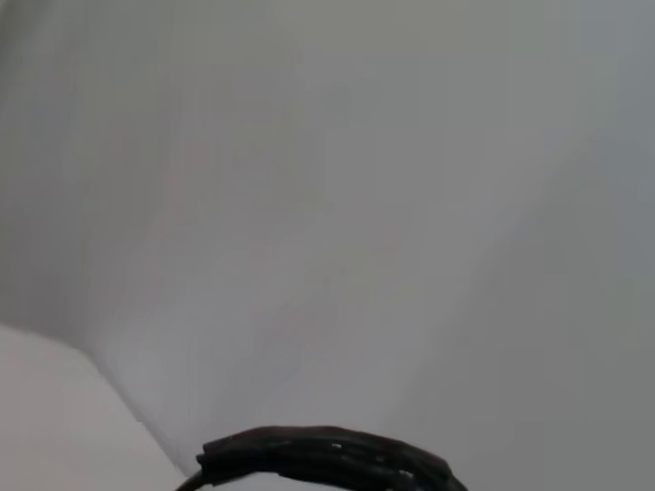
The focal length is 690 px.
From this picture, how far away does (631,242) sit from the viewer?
17.83 inches

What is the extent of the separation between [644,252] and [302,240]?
0.297 m

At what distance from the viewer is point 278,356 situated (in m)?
0.618

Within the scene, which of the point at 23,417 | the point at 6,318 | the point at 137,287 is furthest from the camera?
the point at 6,318

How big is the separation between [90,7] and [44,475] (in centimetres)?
76.4

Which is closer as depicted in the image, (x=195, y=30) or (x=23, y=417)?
(x=23, y=417)

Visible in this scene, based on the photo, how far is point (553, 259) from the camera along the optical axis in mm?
483

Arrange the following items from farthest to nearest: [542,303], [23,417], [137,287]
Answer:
[137,287] → [23,417] → [542,303]

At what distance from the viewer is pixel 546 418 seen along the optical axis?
454 millimetres

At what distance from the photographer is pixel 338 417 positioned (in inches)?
21.99

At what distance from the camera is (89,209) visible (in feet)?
2.916

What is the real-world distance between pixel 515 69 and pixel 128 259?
481 mm

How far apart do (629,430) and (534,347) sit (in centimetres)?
7.9

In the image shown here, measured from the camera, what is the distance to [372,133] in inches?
24.55

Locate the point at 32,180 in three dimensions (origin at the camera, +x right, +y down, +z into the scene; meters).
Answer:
(-0.421, -0.093, 1.007)

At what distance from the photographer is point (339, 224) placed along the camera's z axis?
0.618 m

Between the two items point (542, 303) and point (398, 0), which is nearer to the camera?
point (542, 303)

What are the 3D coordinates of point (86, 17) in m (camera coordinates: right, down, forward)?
(-0.356, -0.338, 1.048)

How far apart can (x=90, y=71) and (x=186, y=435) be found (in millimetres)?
574

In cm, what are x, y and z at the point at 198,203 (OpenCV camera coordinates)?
(-13.9, -4.5, 75.3)

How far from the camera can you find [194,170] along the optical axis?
77.3 centimetres

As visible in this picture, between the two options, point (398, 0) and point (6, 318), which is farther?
point (6, 318)

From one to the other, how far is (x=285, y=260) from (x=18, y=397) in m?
0.261
